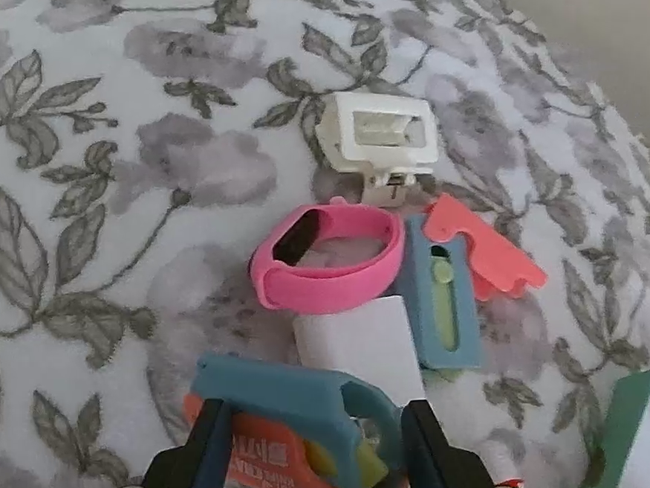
### If you subtract the horizontal image position of the pink wristband from that of the blue sharpener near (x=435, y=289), measured from the left edge, is the result positive?
yes

### If the blue sharpener and the pink wristband exchange spots in this image, where does the blue sharpener sit relative to the pink wristband, left or right?
left

